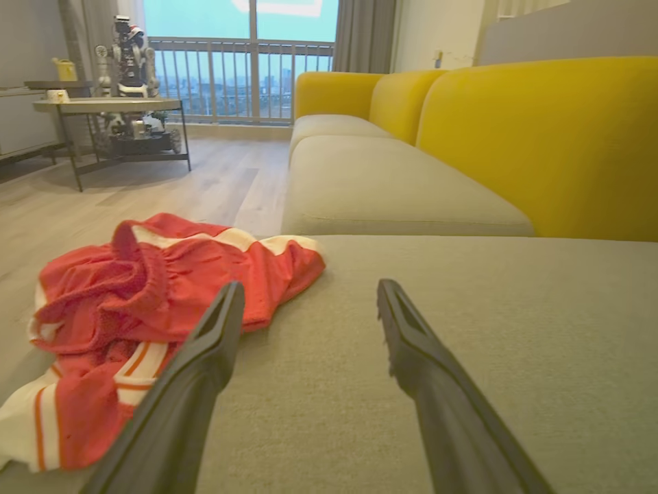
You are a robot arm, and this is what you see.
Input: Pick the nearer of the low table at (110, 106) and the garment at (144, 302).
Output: garment
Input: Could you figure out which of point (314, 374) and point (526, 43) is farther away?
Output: point (526, 43)
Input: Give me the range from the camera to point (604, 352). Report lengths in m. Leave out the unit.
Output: 0.30
